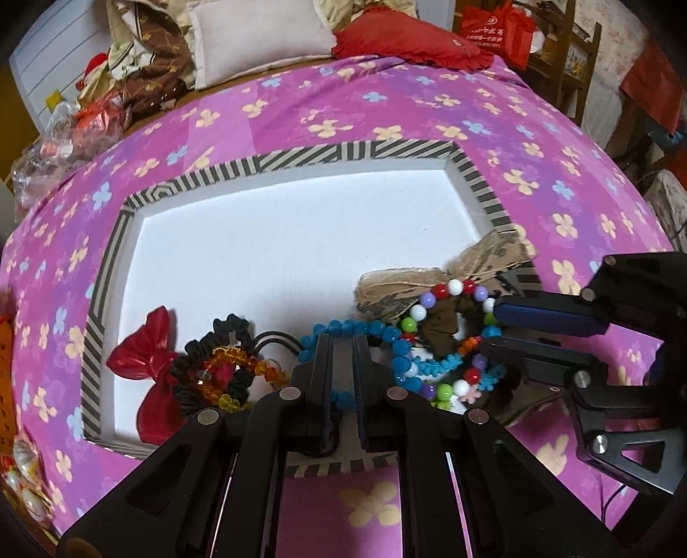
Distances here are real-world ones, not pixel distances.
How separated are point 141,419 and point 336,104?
402 mm

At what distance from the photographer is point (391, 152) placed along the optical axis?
0.705 ft

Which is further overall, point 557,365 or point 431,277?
point 431,277

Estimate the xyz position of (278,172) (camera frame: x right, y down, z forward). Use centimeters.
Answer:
(-5.4, -9.7, 21.8)

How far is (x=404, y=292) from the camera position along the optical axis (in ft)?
0.482

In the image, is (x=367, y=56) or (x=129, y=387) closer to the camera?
(x=129, y=387)

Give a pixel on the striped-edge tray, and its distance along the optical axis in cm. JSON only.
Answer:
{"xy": [300, 159], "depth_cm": 21.0}

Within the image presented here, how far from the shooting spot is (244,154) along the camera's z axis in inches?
9.94

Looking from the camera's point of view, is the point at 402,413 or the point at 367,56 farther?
the point at 367,56

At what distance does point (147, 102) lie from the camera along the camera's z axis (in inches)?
16.72

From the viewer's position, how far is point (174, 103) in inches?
18.69

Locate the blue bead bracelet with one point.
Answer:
(388, 338)

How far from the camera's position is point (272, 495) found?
0.046 metres

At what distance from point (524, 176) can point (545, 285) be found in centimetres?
15.2

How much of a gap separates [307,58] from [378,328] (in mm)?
739

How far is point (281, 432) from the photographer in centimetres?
6.9

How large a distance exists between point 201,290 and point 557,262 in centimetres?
31.4

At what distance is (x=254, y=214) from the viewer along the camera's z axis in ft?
0.704

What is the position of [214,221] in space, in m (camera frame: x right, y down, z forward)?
(-0.112, -0.053, 0.213)
